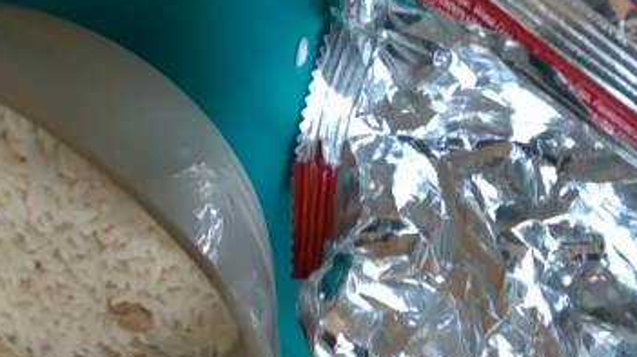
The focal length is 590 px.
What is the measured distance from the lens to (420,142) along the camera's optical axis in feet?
0.394

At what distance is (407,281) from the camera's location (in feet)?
0.373

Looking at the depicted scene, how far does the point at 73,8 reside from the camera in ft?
0.412

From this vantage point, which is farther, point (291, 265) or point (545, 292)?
point (291, 265)

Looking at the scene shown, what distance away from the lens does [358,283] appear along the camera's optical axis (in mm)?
114

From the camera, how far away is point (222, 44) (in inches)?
5.09

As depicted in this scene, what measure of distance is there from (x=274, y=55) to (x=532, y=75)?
0.197 feet

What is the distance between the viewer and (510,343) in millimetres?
107

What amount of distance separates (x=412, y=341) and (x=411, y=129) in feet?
0.136

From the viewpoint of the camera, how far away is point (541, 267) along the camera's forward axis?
10.9 cm

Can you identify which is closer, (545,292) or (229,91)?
(545,292)

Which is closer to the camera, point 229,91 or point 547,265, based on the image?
point 547,265

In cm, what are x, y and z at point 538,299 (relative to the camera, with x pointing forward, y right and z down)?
(10.8, 3.9, 2.2)

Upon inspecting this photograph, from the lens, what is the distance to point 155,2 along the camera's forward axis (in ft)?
0.413

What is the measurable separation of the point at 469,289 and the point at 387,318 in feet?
0.053

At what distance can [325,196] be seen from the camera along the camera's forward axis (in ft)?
0.423

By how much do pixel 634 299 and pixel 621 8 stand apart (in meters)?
0.051

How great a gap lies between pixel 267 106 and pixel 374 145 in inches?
1.07

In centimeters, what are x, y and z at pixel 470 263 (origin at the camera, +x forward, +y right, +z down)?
(11.3, 2.9, 1.6)

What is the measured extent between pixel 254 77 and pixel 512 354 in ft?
0.254

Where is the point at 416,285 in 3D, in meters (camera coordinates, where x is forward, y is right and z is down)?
(0.113, 0.018, 0.021)
